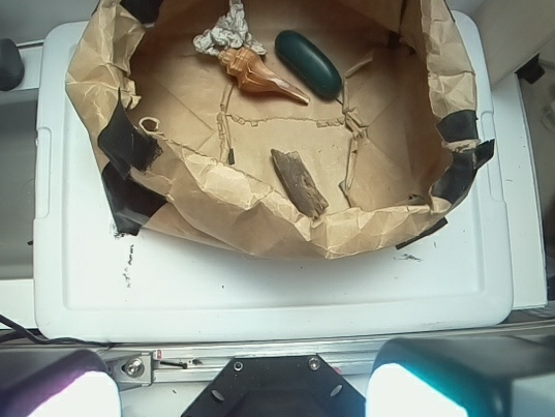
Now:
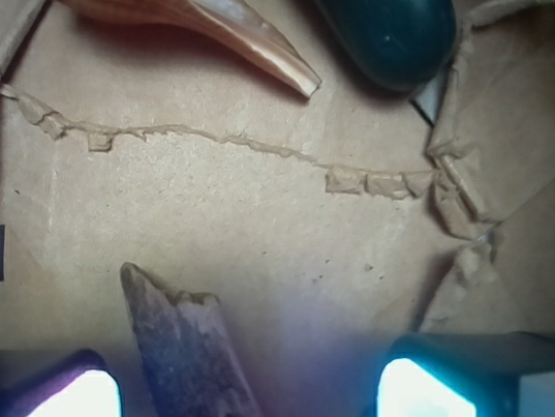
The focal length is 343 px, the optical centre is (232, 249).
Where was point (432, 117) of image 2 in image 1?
[342, 102]
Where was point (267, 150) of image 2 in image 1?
[299, 119]
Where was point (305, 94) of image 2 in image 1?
[307, 103]
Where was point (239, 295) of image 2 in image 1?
[299, 157]
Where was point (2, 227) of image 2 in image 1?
[232, 149]
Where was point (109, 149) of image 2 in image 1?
[257, 125]
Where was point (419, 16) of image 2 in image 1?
[331, 79]
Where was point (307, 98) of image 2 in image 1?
[307, 104]
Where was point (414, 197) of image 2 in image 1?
[341, 124]
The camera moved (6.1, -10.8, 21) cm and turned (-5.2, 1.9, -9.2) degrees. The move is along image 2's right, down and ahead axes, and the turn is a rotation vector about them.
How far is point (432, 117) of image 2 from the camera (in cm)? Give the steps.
In image 1: (342, 102)
Lens distortion: too large to triangulate
Estimated depth ≈ 8.0 cm
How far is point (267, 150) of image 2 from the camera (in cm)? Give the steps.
In image 1: (299, 119)
Lens distortion: small
Without the rotation = (299, 119) rotated by (5.2, -1.9, 9.2) degrees = (313, 95)
Disparity in y = 95 − 150 = -55 px
Pixels from centre = 95 − 249 = -154 px
Depth = (focal length × move down − pixels from centre × move ahead) / disparity = (343 × (-10.8) − (-154) × 21) / (-55) = (-3704.4 − (-3234)) / (-55) = -470.4 / (-55) = 8.6 cm
